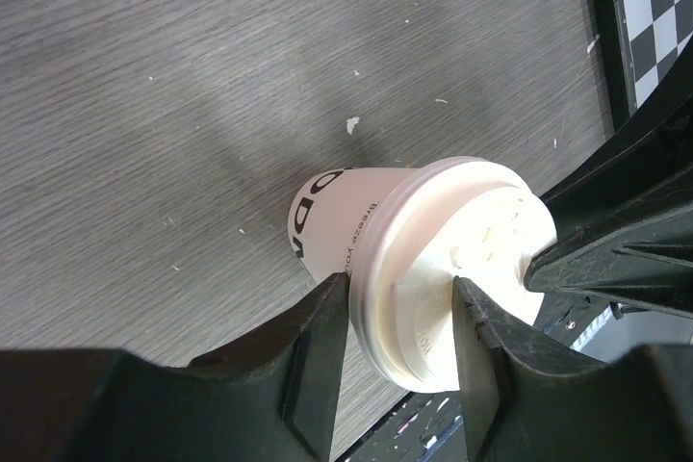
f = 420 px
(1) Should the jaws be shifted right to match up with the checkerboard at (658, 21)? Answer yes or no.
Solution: Yes
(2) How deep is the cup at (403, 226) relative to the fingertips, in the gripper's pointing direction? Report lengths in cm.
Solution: 0.7 centimeters more.
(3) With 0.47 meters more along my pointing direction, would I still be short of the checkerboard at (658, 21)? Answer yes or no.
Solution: No
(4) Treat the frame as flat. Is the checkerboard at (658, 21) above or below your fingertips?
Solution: The checkerboard at (658, 21) appears above the fingertips in the frame.
